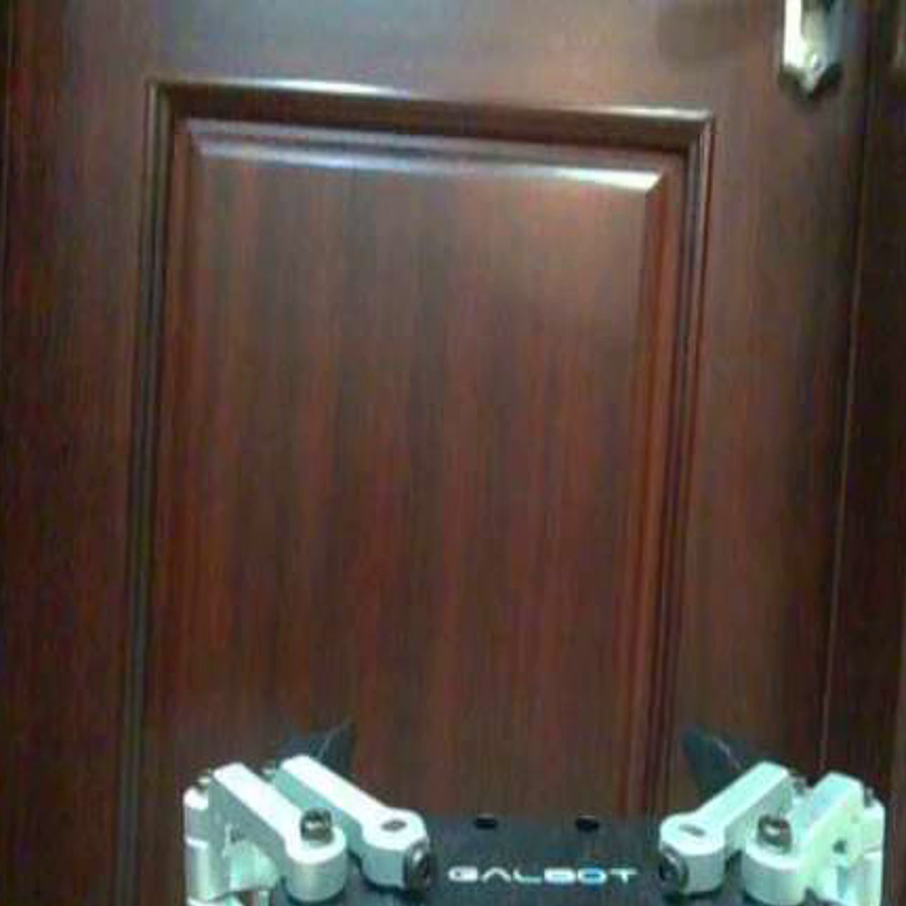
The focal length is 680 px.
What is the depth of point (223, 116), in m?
0.556
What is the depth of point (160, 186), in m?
0.558
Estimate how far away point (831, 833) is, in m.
0.148
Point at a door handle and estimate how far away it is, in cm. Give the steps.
Location: (810, 47)
Endpoints: (782, 45), (842, 49)
Size in the image = sqrt((842 - 782)^2 + (49 - 45)^2) = 60 px
Real size ≈ 4.6 cm
Depth = focal length * real size / size in the image = 680 * 4.6 / 60 = 52.1 cm
